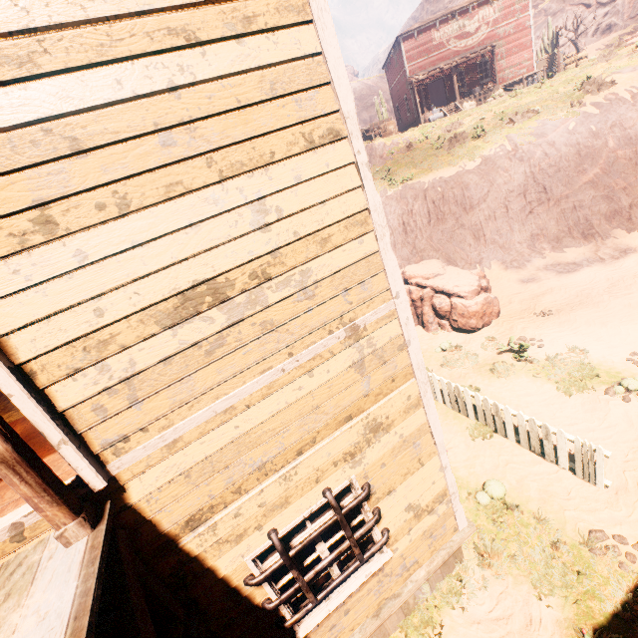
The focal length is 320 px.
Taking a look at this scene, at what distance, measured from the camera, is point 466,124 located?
20.8m

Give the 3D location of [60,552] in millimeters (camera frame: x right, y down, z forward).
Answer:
(-1766, 1596, 2178)

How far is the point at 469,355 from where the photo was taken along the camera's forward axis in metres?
10.1

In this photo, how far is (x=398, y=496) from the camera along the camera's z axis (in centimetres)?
415

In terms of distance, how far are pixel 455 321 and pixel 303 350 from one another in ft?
31.8

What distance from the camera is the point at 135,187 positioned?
2.24 m

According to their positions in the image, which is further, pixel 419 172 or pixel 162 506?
pixel 419 172

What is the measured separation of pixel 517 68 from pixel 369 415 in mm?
35532

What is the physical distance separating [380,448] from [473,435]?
474cm

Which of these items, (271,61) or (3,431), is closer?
(3,431)

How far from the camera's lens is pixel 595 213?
13.8 m

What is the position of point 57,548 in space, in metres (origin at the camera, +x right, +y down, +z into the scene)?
(-1.82, 1.60, 2.22)

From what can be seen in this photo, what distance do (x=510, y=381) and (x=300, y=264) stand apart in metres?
8.07

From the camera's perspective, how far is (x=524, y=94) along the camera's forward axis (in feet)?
64.3

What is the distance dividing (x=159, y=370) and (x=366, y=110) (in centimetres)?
6240

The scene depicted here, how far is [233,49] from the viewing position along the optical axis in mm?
2336

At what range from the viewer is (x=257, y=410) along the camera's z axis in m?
3.01

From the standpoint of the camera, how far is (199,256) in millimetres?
2523

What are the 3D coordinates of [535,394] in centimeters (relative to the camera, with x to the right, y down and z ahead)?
(540, 187, 794)

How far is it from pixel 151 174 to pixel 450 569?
271 inches

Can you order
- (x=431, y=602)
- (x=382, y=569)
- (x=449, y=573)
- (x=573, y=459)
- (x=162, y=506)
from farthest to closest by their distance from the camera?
(x=573, y=459), (x=449, y=573), (x=431, y=602), (x=382, y=569), (x=162, y=506)

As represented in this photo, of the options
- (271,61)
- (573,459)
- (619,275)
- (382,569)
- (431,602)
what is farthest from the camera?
(619,275)
